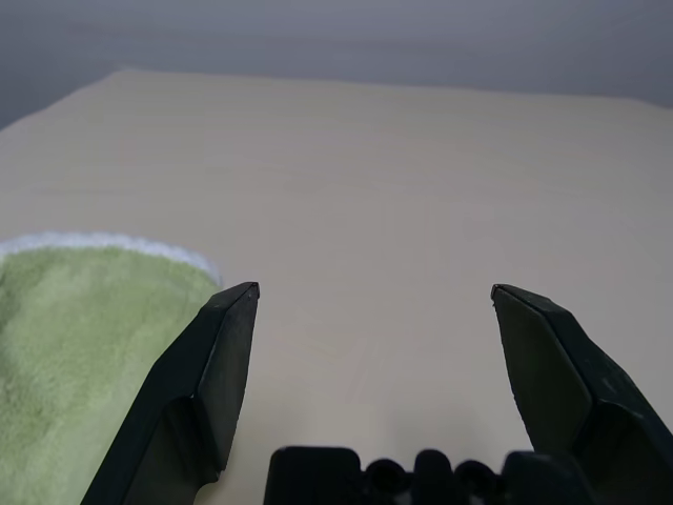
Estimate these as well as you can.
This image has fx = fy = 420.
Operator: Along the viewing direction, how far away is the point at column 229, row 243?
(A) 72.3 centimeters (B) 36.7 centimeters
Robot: (B) 36.7 centimeters
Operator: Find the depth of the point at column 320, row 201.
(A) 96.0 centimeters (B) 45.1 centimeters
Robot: (B) 45.1 centimeters
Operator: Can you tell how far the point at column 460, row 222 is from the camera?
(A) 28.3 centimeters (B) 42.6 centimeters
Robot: (B) 42.6 centimeters
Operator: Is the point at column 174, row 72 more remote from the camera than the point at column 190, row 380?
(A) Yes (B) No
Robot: (A) Yes
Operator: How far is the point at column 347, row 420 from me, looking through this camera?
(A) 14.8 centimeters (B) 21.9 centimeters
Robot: (B) 21.9 centimeters
